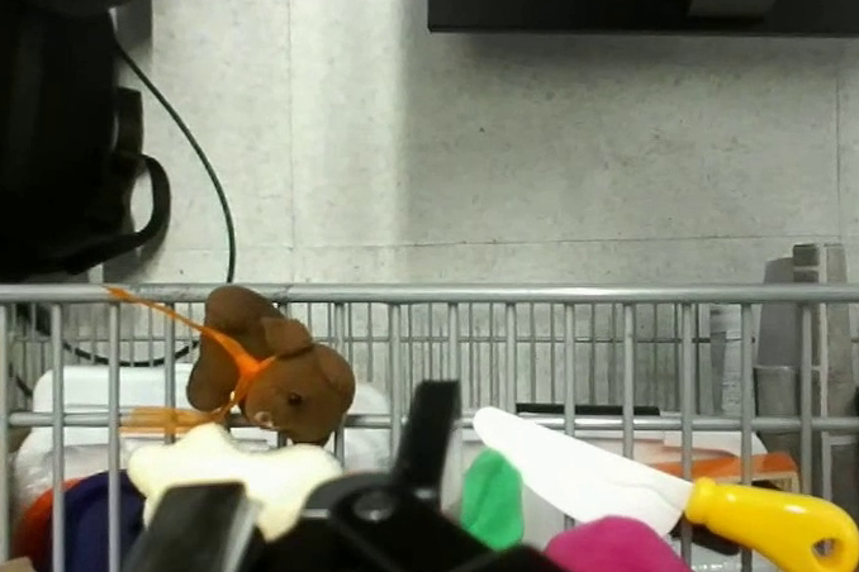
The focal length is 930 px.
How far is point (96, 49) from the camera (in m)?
0.950
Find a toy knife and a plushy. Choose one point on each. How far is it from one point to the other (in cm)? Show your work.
Toy knife: pixel (596, 485), depth ≈ 31.3 cm
Plushy: pixel (292, 384), depth ≈ 29.3 cm
Difference across the image ≈ 10.3 cm
Depth difference = 31.3 - 29.3 = 2.0 cm
Total distance = sqrt(difference across the image^2 + depth difference^2) = sqrt(10.3^2 + 2.0^2) = 10.5 cm
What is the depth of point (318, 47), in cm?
104.1
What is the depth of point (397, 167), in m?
1.039
